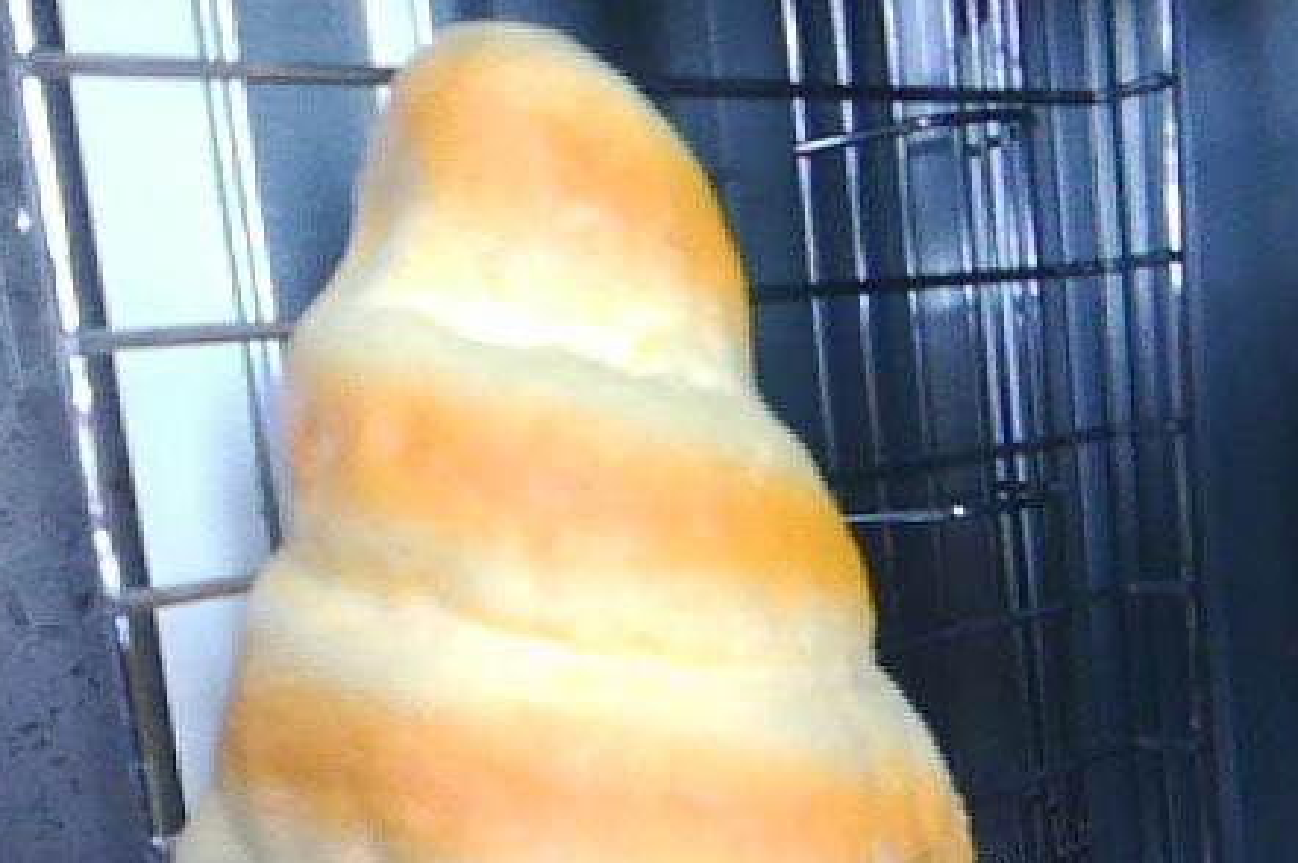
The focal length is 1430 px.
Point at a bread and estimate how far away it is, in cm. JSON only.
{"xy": [594, 794], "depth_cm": 10.1}
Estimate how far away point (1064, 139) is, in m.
0.288
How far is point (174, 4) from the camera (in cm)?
16.3
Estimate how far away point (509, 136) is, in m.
0.119
